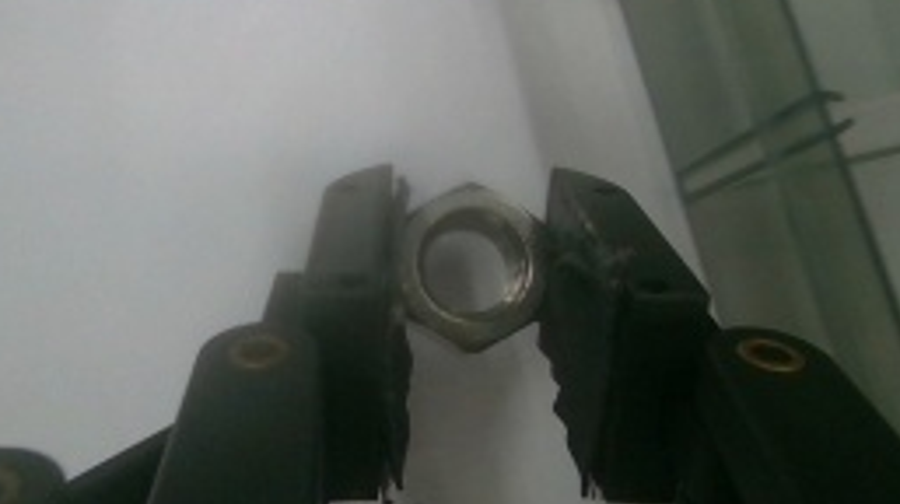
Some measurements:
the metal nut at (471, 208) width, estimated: 2 cm
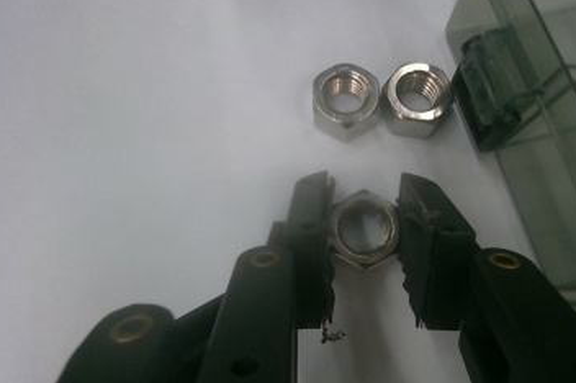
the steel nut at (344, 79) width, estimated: 2 cm
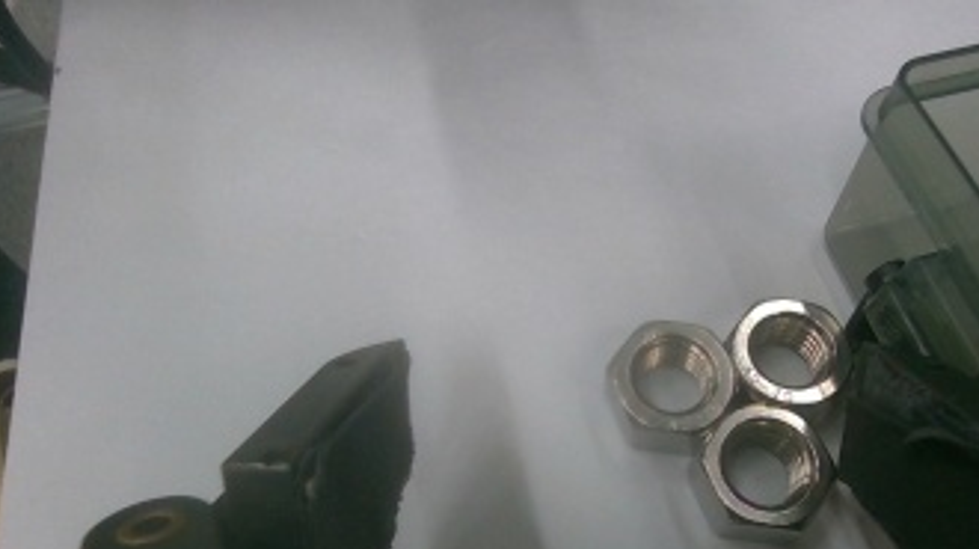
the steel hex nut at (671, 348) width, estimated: 2 cm
